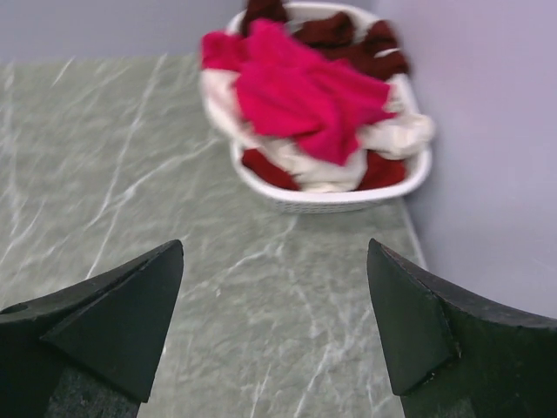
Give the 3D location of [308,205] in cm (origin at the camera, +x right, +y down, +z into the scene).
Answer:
(2.8, -0.2, 41.6)

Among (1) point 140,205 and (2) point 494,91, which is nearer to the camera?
(2) point 494,91

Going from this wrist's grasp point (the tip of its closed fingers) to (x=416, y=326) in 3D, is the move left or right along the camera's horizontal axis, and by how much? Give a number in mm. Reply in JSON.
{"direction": "right", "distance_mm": 41}

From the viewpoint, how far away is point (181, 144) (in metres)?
0.50

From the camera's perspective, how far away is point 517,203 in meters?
0.33

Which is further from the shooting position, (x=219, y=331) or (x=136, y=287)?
(x=219, y=331)

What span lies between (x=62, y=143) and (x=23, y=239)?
0.484ft

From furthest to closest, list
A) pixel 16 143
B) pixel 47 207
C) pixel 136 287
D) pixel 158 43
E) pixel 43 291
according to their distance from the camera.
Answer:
pixel 158 43 > pixel 16 143 > pixel 47 207 > pixel 43 291 > pixel 136 287

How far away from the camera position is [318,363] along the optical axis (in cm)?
37.9

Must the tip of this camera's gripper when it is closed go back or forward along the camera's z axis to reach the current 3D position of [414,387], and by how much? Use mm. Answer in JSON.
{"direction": "back", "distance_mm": 54}

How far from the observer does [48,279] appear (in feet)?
1.30

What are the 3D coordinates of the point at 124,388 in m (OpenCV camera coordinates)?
(-0.046, 0.052, 0.098)

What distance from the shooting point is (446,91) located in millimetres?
417

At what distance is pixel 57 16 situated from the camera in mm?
511

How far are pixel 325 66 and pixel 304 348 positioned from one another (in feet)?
1.01

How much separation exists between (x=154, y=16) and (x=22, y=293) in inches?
17.14

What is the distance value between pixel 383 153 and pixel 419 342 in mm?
344

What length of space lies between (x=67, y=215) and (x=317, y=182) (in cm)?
32.2

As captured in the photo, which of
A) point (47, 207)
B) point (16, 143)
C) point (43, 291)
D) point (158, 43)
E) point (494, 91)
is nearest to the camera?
point (494, 91)

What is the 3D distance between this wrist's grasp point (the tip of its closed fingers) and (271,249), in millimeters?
290

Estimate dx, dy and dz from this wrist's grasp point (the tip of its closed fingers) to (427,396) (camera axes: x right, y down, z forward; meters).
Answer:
(0.042, 0.030, -0.063)

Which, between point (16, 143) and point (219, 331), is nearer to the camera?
point (219, 331)

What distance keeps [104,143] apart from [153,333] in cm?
45.2

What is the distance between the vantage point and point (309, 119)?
1.131 feet

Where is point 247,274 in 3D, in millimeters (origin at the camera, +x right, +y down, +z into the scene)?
(-46, 82, 419)

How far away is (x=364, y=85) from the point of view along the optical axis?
1.196ft

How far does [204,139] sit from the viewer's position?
507 mm
